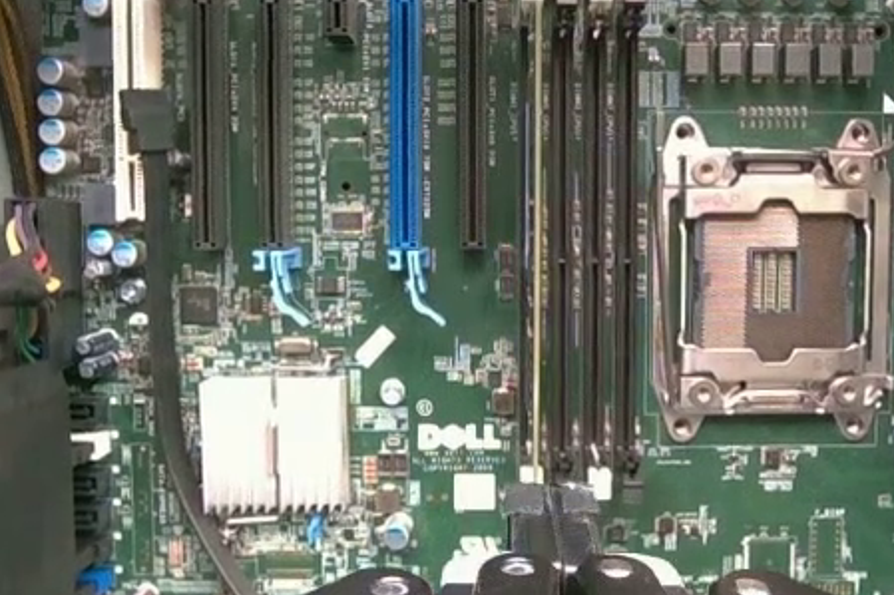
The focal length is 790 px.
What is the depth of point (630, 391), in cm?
25.2
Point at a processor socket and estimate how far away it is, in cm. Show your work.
Position in the image: (769, 235)
Opposite edges: (772, 150), (772, 414)
Span in pixels = 414 - 150 = 264 px
Real span ≈ 8.5 cm
Distance = focal length * real span / span in pixels = 790 * 8.5 / 264 = 25.4 cm
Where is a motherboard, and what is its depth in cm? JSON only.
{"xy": [544, 205], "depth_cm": 24.9}
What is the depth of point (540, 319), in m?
0.25
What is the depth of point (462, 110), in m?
0.25
